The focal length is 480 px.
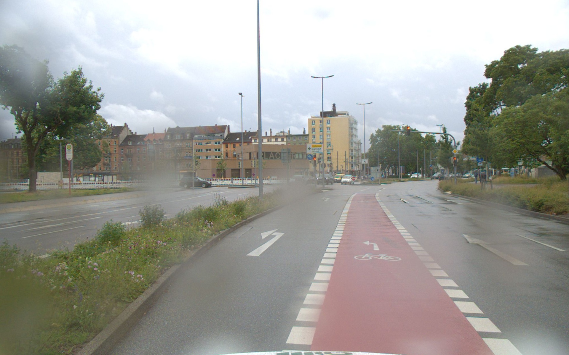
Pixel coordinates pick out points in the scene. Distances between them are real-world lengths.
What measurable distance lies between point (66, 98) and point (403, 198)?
2677cm

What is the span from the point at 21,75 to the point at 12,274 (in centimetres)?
3566

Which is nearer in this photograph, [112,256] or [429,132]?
[112,256]

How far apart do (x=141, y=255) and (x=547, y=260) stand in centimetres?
732

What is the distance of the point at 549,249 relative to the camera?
34.3ft

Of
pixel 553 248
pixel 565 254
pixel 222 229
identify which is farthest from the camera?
pixel 222 229

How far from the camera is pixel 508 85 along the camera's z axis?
2750 inches

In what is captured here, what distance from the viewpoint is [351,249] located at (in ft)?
33.3

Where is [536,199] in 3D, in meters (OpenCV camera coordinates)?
(10.86, 1.04, 21.02)

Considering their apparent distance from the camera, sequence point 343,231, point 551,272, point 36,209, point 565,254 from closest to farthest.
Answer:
1. point 551,272
2. point 565,254
3. point 343,231
4. point 36,209

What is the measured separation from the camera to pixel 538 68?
69479 millimetres

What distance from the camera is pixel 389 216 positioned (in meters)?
18.7

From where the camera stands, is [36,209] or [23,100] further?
[23,100]

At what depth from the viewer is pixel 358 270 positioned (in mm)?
8054

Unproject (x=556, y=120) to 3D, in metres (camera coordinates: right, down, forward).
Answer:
(10.20, -1.98, 18.28)

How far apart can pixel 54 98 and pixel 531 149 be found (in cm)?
4162

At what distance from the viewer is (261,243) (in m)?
11.2

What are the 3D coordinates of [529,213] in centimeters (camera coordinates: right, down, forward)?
(1034, 160, 2060)

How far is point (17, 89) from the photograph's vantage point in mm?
36131

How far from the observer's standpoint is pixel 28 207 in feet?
82.9

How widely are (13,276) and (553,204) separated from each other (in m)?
20.1

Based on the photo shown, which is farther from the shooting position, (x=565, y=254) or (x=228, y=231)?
(x=228, y=231)

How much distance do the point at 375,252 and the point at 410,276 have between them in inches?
88.3
